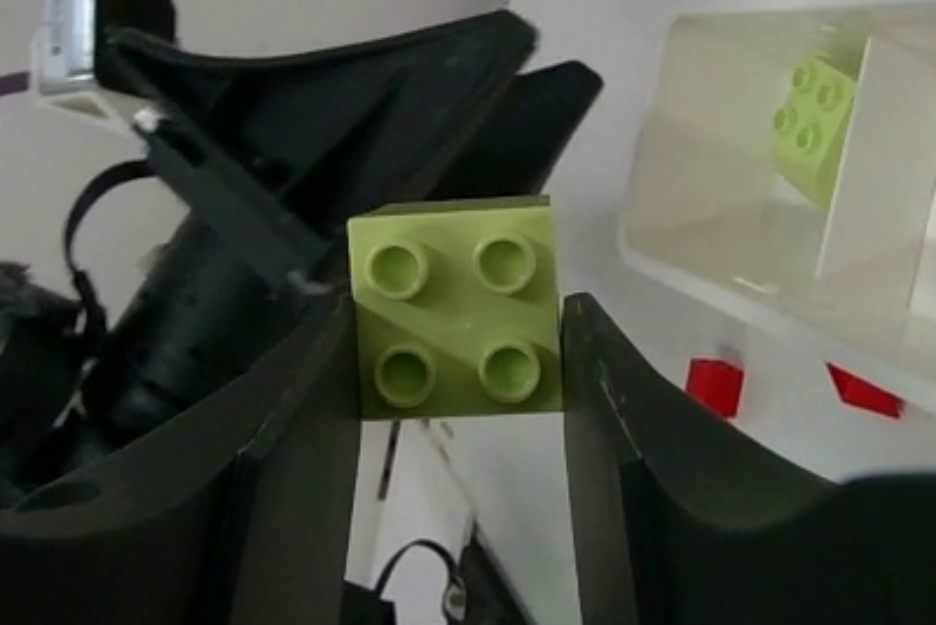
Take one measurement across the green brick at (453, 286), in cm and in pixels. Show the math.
Real size ≈ 3.2 cm
Edges: (450, 204), (460, 415)
Apparent size = √((460 − 450)² + (415 − 204)²) = 211 px
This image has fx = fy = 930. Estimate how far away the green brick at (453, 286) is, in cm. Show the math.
Depth = focal length × real size ÷ apparent size = 930 × 3.2 ÷ 211 = 14.1 cm
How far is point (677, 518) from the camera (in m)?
0.06
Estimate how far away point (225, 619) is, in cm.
7.1
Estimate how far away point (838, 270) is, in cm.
27.1
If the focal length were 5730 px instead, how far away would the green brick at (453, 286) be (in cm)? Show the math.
Depth = focal length × real size ÷ apparent size = 5730 × 3.2 ÷ 211 = 86.9 cm
